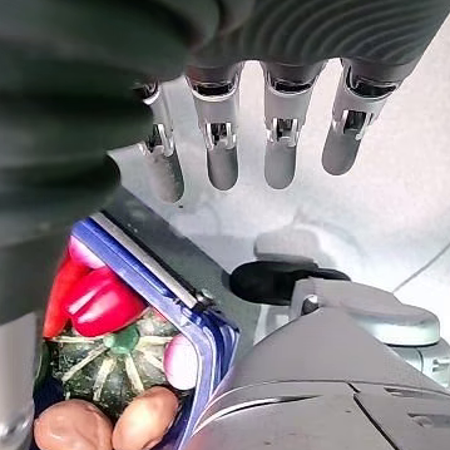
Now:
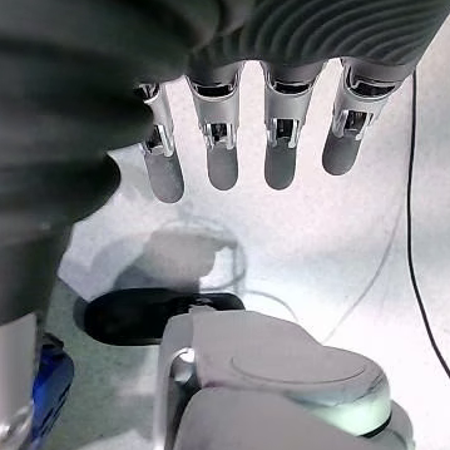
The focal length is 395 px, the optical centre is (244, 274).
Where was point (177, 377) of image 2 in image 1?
[307, 311]
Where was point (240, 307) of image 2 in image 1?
[347, 281]
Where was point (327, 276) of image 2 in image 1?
[429, 253]
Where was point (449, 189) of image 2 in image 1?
out of view
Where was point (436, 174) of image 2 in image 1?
out of view
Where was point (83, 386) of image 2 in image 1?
hidden
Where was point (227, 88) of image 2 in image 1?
on the gripper
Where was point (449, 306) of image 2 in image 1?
out of view
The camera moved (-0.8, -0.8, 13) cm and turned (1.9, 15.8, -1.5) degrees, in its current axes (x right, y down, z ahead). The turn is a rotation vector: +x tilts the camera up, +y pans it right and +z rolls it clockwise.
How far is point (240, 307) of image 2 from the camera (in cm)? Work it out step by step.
Same point in image 1: (347, 281)
Lens distortion: small
Corrected for the turn = (347, 281) rotated by (-1.9, -15.8, 1.5) degrees = (236, 295)
Parallax in y = 295 - 307 = -12 px
Pixels from centre = 295 - 274 = 21 px
Depth = (focal length · move down - pixels from centre · move ahead) / parallax = (395 · (-0.8) - 21 · 13) / (-12) = (-316 - 273) / (-12) = -589 / (-12) = 49.1 cm
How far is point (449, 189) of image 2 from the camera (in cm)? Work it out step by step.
Same point in image 1: out of view, so can't triangulate
Depth by eye ≈ 59.0 cm
